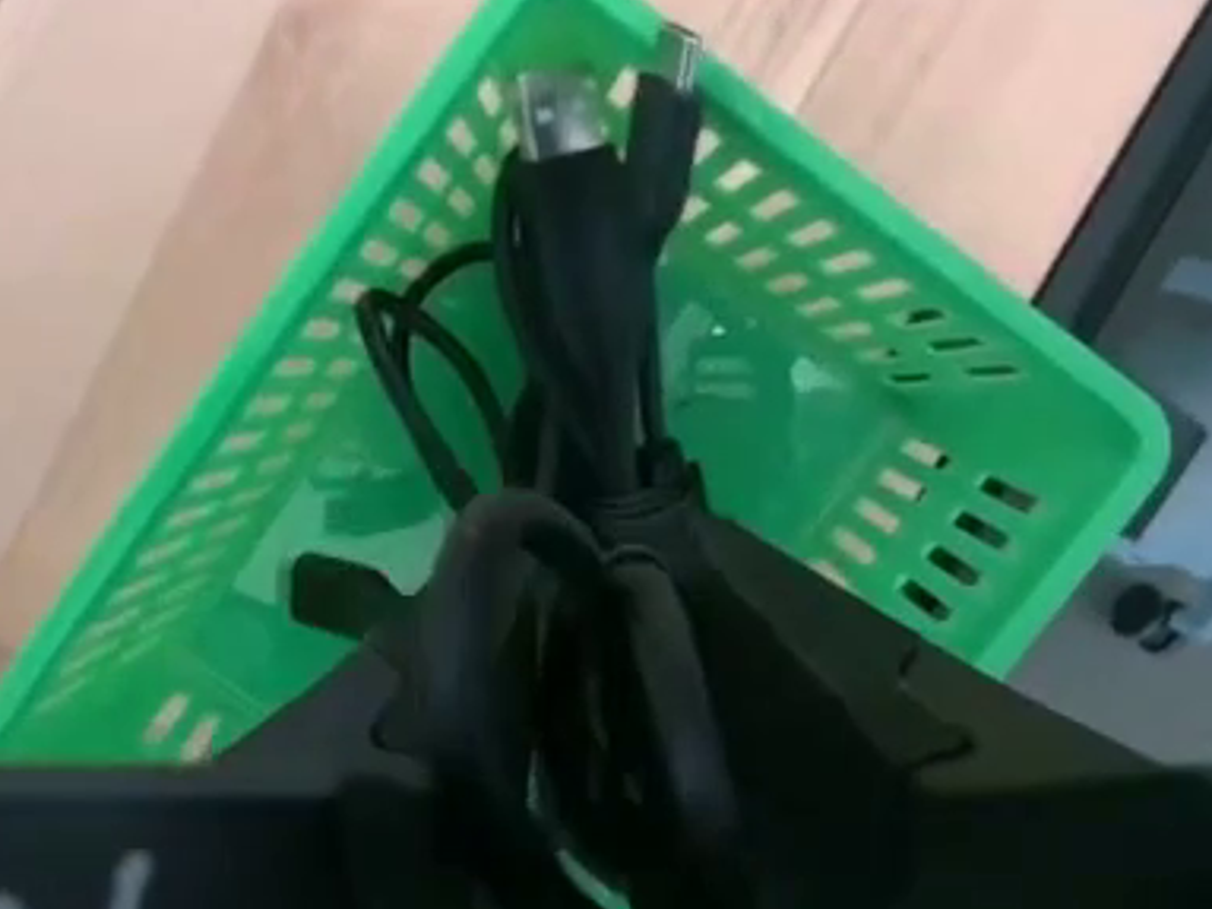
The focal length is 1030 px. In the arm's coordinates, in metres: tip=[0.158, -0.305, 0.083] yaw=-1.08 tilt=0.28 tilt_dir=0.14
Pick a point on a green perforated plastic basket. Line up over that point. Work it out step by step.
Green perforated plastic basket: pixel (944, 489)
Where the gripper would land: (619, 567)
Error right in the image ≈ 0.066 m
Error up in the image ≈ -0.004 m
Image right, in the arm's axes = (cos(yaw), sin(yaw)) = (cos(-1.08), sin(-1.08)) = (0.471, -0.882)
Image up, in the arm's axes = (-sin(yaw), cos(yaw)) = (0.882, 0.471)
Move = error right · image right + error up · image up = 0.066 · (0.471, -0.882) + (-0.004) · (0.882, 0.471) = (0.028, -0.060) m
New position = tip + move = (0.158, -0.305) + (0.028, -0.060) = (0.186, -0.365) m
Length of the move = √(0.028² + (-0.060)²) = 0.066 m
Already lined up (within 0.02 m)? 0.066 ≥ 0.02, so no
